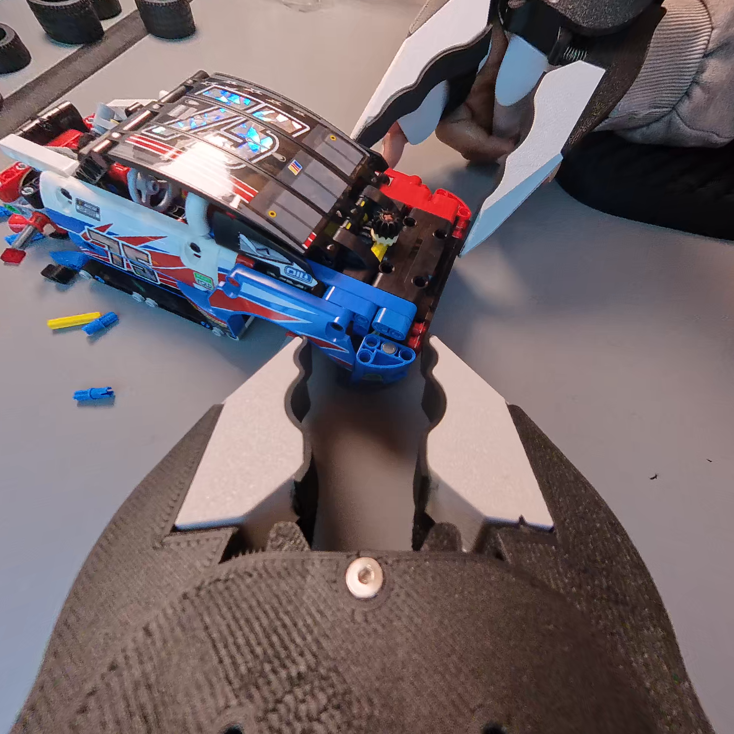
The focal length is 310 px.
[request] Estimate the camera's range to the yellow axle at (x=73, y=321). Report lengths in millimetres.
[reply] about 159 mm
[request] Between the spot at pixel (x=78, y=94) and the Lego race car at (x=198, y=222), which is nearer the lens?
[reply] the Lego race car at (x=198, y=222)
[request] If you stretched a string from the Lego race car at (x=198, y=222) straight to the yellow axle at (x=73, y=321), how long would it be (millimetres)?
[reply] about 98 mm
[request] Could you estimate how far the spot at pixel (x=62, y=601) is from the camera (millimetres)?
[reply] about 117 mm
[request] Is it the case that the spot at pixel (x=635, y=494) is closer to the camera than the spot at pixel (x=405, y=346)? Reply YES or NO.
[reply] NO
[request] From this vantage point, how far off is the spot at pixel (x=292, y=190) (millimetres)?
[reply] about 123 mm
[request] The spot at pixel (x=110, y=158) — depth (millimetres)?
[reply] about 119 mm
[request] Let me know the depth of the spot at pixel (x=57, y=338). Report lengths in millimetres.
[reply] about 158 mm
